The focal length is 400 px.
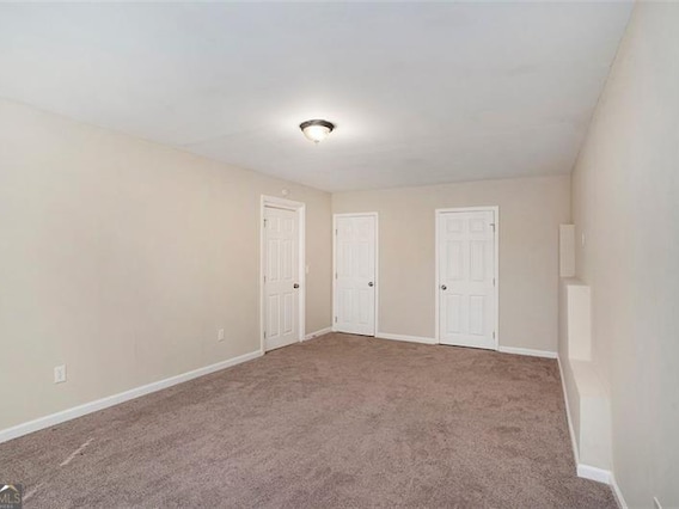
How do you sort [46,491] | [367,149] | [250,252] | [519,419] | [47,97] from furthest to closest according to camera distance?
[250,252] > [367,149] > [519,419] > [47,97] > [46,491]

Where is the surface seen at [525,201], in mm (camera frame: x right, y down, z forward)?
(2493, -715, 5437)

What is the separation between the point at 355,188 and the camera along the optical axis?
632cm

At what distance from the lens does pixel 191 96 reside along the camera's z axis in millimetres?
2705

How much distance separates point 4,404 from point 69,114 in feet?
7.10

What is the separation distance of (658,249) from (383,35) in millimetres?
1513

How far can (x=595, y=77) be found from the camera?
246 cm

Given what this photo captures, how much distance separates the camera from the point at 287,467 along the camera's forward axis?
248 cm

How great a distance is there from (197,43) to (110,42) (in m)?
0.45

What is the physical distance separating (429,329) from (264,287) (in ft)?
8.39

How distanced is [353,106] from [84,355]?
9.58 ft

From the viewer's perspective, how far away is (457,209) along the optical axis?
5.84 metres

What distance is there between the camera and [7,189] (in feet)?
9.02

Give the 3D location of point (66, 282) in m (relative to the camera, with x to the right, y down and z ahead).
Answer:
(-2.15, 0.22, 3.09)

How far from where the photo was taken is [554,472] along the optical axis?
2.46 m

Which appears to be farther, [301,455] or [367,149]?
[367,149]

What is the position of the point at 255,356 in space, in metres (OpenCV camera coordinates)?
(-1.07, 1.30, 5.06)

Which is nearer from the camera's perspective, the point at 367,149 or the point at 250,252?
the point at 367,149

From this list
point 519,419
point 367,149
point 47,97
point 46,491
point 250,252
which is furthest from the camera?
point 250,252

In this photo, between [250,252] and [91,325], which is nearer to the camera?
[91,325]

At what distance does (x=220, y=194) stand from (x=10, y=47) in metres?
2.55

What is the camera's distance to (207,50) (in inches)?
83.3

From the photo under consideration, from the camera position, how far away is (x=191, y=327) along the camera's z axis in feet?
13.8
